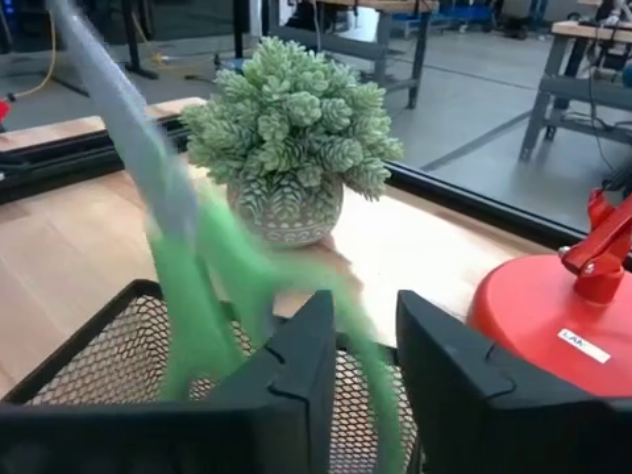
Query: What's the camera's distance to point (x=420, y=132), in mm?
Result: It's about 3052mm away.
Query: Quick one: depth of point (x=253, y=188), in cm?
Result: 28.0cm or so.
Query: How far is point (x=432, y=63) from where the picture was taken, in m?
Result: 4.563m or so.
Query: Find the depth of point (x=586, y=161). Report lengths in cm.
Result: Maybe 275.4cm.
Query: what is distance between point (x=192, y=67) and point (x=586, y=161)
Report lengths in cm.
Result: That's roughly 361.0cm.
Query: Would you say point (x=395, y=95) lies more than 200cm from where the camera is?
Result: Yes
